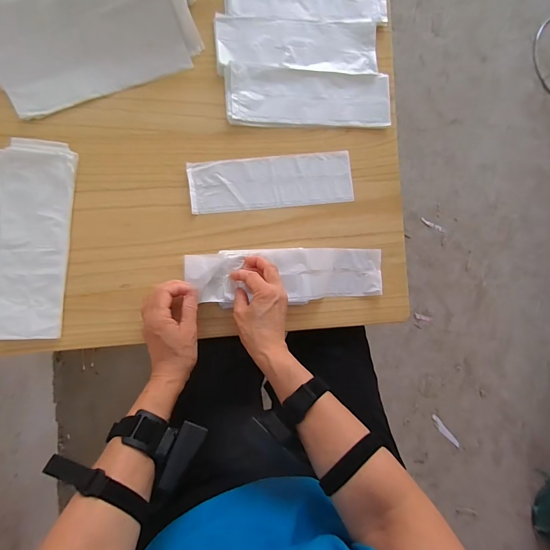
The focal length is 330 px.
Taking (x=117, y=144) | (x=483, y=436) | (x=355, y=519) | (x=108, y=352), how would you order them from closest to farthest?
1. (x=355, y=519)
2. (x=117, y=144)
3. (x=108, y=352)
4. (x=483, y=436)

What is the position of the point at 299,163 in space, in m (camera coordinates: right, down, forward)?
(0.037, -0.168, 0.497)

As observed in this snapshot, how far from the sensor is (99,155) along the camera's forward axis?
1.504 ft

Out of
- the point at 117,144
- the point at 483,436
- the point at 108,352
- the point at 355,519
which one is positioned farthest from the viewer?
the point at 483,436

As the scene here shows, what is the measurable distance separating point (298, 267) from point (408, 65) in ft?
3.026

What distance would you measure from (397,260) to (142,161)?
1.319 feet

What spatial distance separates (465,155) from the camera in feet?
3.393

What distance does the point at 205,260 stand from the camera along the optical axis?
18.42 inches

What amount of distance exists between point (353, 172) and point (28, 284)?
19.25 inches

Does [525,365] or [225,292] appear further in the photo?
[525,365]

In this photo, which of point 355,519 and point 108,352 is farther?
point 108,352

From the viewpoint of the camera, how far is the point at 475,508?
0.994 m

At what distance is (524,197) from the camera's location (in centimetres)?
110.0

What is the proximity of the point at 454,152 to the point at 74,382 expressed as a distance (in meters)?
1.299

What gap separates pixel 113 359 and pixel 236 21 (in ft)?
2.683

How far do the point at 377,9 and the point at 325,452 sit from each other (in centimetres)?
63.1

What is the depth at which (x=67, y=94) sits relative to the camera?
45.0 cm

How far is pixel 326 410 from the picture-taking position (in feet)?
1.140

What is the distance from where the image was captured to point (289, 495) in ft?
1.219

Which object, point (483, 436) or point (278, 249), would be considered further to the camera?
point (483, 436)

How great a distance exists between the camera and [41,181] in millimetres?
435

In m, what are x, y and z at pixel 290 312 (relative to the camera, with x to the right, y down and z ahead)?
(0.022, 0.054, 0.481)

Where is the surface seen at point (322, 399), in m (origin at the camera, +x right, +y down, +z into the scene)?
(0.052, 0.134, 0.356)
